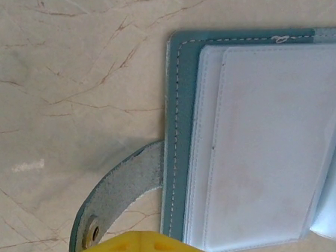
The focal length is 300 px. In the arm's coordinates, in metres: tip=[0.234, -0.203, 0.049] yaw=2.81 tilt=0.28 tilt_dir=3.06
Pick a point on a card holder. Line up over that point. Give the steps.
Card holder: pixel (271, 143)
Going straight down, the gripper lands at: (121, 197)
Error right in the picture: about 0.061 m
Error up in the picture: about 0.020 m
Picture right, in the arm's axes = (cos(yaw), sin(yaw)) = (cos(2.81), sin(2.81)) = (-0.946, 0.326)
Picture up, in the arm's axes = (-sin(yaw), cos(yaw)) = (-0.326, -0.946)
Move = error right * picture right + error up * picture up = 0.061 * (-0.946, 0.326) + 0.020 * (-0.326, -0.946) = (-0.064, 0.001) m
Goal = tip + move = (0.234, -0.203) + (-0.064, 0.001) = (0.170, -0.202) m
Length of the move = sqrt((-0.064)^2 + 0.001^2) = 0.064 m
Lined up already (within 0.02 m)? 0.064 >= 0.02, so no
